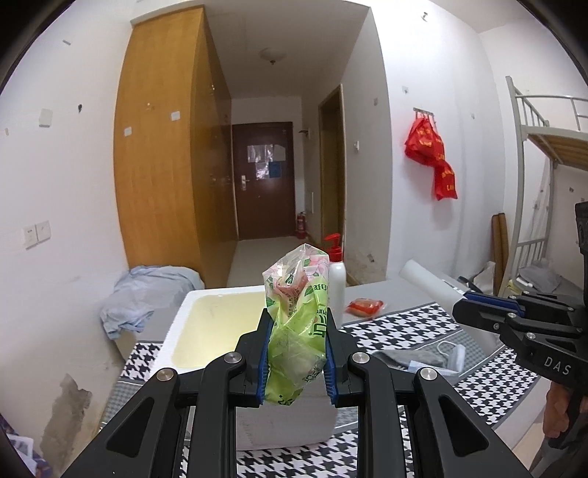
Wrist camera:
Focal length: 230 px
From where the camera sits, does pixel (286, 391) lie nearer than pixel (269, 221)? Yes
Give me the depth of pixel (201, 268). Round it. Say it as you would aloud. One hundred forty-three centimetres
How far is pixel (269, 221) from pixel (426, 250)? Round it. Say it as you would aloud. Two hundred ninety centimetres
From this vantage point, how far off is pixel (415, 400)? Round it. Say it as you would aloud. Six centimetres
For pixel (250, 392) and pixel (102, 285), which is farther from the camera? Pixel (102, 285)
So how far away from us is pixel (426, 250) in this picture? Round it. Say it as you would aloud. One hundred fifty-six centimetres
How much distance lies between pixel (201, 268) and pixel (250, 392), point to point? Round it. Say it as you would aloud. One hundred fifty centimetres
